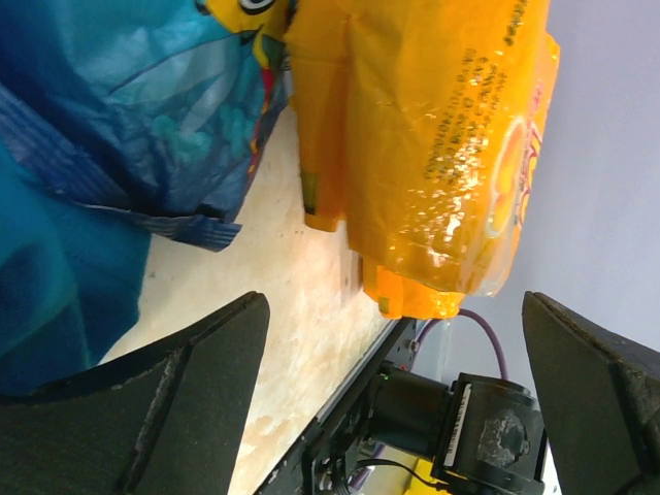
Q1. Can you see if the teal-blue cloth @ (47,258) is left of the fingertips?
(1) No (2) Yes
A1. (2) Yes

